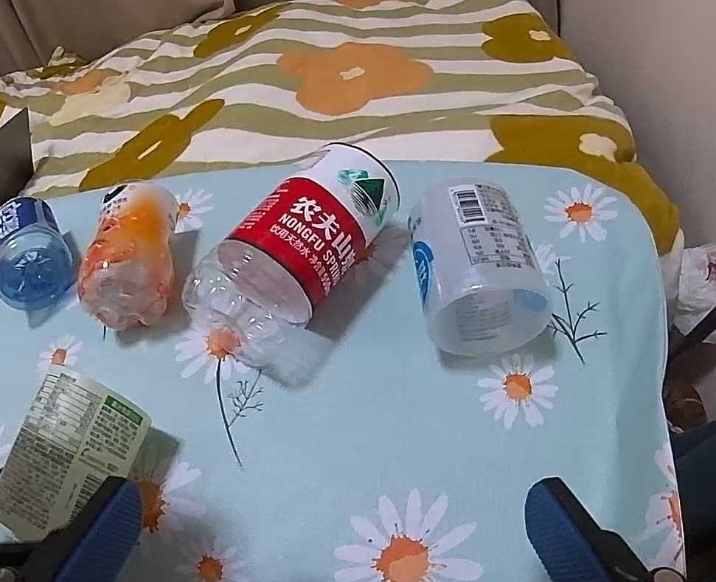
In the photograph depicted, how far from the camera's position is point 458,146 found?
0.478 meters

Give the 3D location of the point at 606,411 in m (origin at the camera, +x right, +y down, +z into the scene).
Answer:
(0.127, 0.057, 0.198)

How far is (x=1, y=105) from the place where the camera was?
3.035 ft

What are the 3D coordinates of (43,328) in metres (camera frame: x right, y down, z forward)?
(-0.236, 0.021, 0.281)

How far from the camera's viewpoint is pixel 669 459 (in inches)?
5.31

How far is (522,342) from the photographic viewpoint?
21.8 centimetres

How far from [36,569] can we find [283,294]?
16.6 cm

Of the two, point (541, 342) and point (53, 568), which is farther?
point (541, 342)

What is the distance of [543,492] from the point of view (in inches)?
3.90

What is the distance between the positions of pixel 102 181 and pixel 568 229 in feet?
2.524

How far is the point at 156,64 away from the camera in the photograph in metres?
1.027

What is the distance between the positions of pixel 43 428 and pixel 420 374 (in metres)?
0.187

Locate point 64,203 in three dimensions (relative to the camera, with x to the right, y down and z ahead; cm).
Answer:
(-28.8, -9.7, 37.8)

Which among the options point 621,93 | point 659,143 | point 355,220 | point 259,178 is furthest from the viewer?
point 621,93

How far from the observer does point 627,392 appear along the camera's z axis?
7.59 inches

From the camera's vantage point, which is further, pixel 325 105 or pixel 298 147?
pixel 325 105

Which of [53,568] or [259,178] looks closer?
[53,568]

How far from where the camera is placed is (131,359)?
0.252 metres

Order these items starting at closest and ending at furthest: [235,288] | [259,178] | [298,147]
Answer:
[235,288]
[259,178]
[298,147]

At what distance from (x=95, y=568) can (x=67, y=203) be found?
16.20 inches

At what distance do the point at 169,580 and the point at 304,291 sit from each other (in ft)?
0.515

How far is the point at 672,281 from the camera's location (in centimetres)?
39.2

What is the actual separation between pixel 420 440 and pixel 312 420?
5.4 cm
